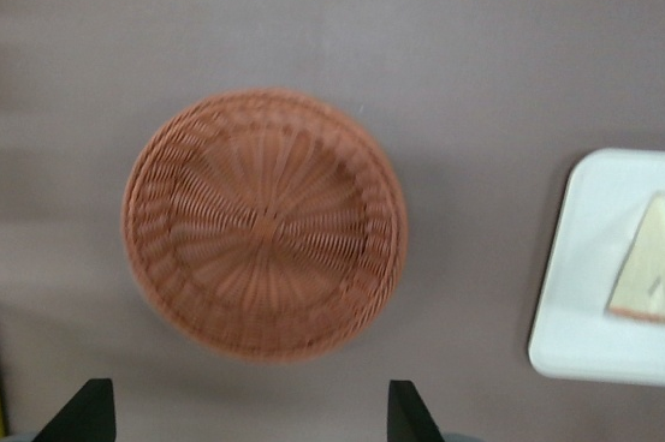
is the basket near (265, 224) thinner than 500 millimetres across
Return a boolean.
True

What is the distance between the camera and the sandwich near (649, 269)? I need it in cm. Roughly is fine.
The camera is 51 centimetres from the sandwich near (649, 269).

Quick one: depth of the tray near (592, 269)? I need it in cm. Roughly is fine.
I'd say 52 centimetres.

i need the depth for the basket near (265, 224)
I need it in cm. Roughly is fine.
52 centimetres, roughly.

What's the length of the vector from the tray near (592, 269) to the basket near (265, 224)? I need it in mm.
Somewhere around 368 millimetres.

